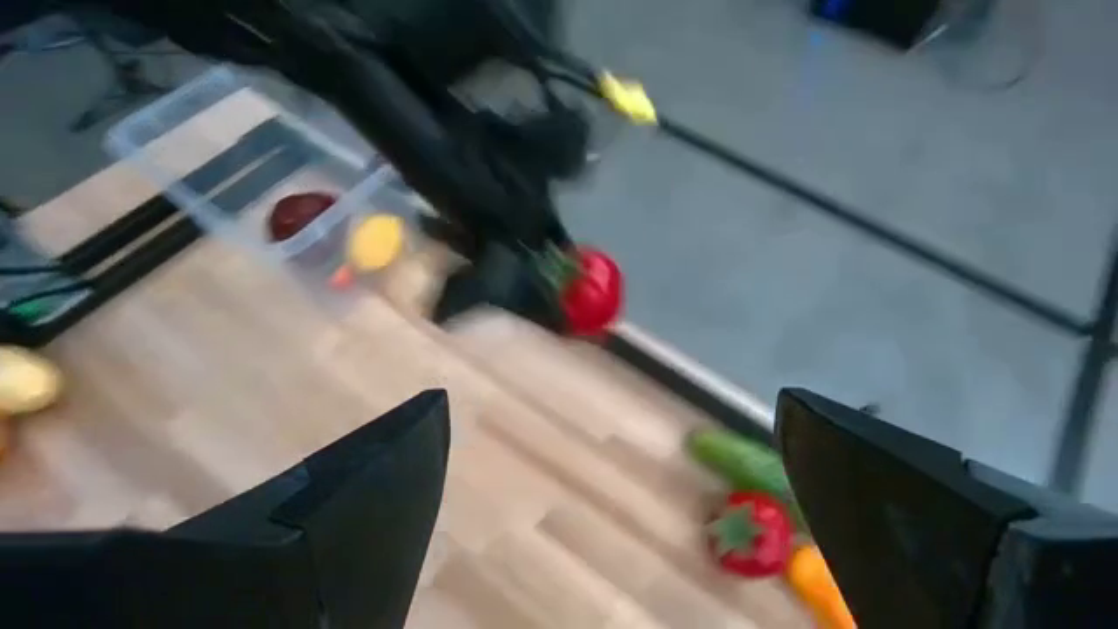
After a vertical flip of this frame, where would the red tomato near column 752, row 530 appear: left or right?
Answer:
right
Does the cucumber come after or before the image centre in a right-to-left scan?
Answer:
before
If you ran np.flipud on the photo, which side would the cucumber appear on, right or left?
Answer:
right
